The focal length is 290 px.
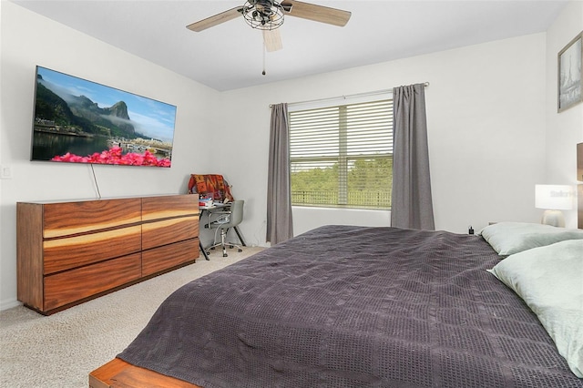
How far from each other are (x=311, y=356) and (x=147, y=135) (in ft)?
12.0

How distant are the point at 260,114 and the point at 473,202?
3.30 m

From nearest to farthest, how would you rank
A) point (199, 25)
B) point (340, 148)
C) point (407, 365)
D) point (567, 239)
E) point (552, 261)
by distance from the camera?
point (407, 365), point (552, 261), point (567, 239), point (199, 25), point (340, 148)

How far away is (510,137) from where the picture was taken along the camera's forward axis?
3268 millimetres

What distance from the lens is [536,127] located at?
3152 mm

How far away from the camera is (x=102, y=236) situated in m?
2.85

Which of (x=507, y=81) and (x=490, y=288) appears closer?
(x=490, y=288)

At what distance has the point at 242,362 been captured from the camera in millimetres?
1020

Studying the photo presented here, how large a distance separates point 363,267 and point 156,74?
3.92 metres

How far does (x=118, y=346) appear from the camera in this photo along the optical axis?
78.6 inches

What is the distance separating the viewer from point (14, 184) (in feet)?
8.72

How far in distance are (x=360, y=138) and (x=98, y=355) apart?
144 inches

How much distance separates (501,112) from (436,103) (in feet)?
2.26

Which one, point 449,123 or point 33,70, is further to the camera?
point 449,123

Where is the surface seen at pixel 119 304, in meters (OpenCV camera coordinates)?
(-1.59, 1.03, 2.68)

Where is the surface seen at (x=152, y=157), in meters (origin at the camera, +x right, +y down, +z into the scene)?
(-1.86, -0.49, 3.86)

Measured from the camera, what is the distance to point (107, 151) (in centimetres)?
333

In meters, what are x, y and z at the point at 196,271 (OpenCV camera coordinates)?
(-1.20, 0.99, 3.66)

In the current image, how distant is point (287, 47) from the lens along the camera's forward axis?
345cm

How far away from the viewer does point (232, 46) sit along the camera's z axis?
11.3ft

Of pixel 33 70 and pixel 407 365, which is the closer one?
pixel 407 365

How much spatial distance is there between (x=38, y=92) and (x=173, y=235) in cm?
196

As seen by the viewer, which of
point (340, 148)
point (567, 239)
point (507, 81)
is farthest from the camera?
point (340, 148)
